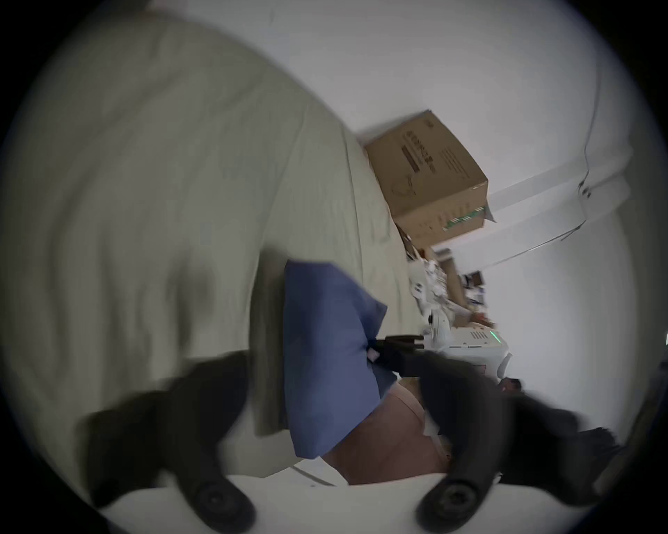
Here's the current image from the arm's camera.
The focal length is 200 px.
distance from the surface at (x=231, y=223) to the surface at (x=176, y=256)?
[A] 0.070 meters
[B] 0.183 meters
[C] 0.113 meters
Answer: [A]
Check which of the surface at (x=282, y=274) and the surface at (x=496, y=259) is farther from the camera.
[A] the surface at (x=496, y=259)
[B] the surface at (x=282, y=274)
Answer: [A]
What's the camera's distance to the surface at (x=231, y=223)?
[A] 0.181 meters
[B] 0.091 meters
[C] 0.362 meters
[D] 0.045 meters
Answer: [A]
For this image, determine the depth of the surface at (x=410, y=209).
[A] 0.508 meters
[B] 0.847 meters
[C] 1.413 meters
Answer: [B]
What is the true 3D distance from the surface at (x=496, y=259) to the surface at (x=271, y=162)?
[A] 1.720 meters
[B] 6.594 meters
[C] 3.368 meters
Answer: [C]
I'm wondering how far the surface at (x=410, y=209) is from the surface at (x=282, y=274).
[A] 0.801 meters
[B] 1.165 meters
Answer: [A]
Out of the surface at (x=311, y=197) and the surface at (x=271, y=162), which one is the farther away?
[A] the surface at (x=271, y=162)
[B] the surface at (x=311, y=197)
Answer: [B]
